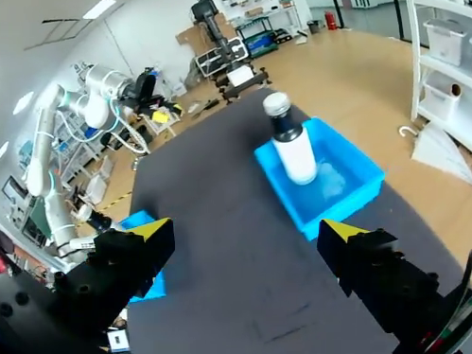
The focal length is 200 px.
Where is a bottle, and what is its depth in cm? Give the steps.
Position in the image: (291, 139)
Opposite edges: (274, 145), (307, 131)
Size in pixels = sqrt((307 - 274)^2 + (145 - 131)^2) = 36 px
Real size: about 6.4 cm
Distance from the camera = focal length * real size / size in pixels = 200 * 6.4 / 36 = 35.6 cm
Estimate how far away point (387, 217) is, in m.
0.290
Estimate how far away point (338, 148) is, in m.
0.409
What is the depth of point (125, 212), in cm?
186.8
